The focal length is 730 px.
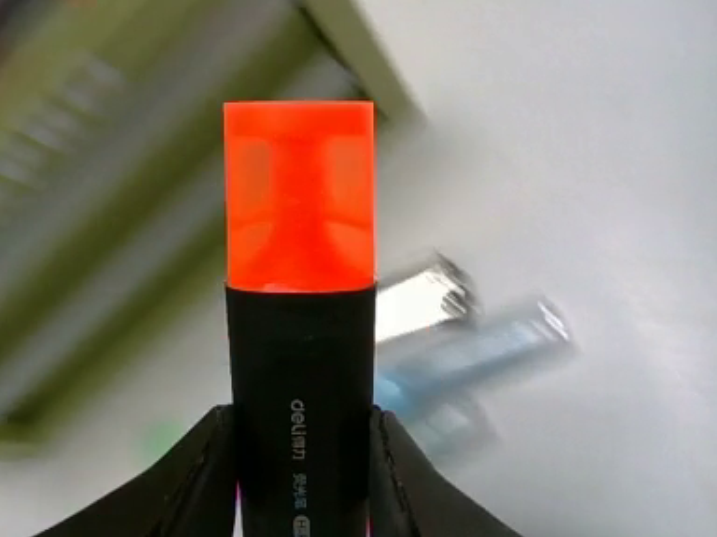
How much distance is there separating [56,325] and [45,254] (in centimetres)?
5.3

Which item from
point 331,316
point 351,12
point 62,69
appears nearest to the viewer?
point 331,316

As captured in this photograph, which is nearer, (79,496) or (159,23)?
(159,23)

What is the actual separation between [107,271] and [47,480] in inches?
5.99

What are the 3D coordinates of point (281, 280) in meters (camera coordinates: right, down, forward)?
(-0.013, 0.002, 0.125)

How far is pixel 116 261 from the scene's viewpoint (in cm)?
30.5

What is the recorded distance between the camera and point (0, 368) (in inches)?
12.19

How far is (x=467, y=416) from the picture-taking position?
31.5cm

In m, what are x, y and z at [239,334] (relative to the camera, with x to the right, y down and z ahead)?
(-0.021, 0.012, 0.129)

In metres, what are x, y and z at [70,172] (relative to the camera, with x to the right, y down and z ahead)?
(-0.096, -0.032, 0.244)

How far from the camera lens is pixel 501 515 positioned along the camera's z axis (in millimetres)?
307

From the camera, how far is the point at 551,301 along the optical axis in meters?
0.323

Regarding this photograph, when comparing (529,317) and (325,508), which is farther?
(529,317)

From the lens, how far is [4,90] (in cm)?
21.2

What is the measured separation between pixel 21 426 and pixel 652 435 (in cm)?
30.3

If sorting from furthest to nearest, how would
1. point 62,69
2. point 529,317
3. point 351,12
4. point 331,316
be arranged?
point 529,317 > point 351,12 > point 62,69 > point 331,316

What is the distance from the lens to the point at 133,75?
0.231 meters

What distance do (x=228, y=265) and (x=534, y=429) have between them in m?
0.219

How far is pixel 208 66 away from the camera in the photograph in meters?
0.251

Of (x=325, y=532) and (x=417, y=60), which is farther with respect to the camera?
(x=417, y=60)

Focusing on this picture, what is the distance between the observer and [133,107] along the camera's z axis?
0.242 metres

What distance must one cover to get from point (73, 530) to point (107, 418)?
318mm
